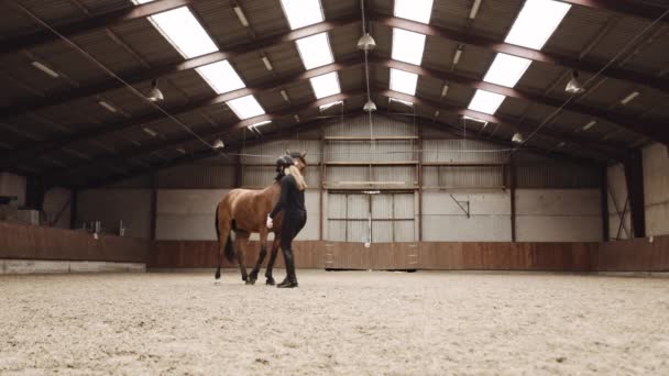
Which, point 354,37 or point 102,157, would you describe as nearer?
point 354,37

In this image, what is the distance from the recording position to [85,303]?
17.9 feet

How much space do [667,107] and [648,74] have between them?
307cm

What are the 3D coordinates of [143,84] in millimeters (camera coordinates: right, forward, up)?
(-6395, 19328, 3483)

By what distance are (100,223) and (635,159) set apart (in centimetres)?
2498

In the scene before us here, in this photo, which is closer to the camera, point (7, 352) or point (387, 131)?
point (7, 352)

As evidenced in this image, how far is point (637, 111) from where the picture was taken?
20.3 meters

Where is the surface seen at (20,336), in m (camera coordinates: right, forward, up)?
(-1.74, 3.20, -0.83)

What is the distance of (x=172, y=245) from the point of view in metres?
28.9

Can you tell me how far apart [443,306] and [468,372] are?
306 centimetres

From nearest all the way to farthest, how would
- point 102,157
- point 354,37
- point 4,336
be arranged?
point 4,336 → point 354,37 → point 102,157

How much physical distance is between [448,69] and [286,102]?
26.4 feet

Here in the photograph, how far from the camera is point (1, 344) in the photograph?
290 centimetres

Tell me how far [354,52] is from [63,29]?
10933 mm

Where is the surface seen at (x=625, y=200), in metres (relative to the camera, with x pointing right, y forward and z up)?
(12.93, 25.64, -0.56)

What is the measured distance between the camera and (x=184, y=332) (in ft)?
11.0

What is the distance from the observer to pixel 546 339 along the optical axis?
9.93 feet

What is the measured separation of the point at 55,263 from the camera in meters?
20.0

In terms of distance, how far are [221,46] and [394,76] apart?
8.98 metres

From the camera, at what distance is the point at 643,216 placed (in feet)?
76.9

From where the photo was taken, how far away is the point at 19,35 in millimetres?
14062

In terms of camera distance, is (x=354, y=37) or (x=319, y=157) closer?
(x=354, y=37)

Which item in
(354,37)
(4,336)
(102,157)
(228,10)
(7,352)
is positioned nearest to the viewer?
(7,352)
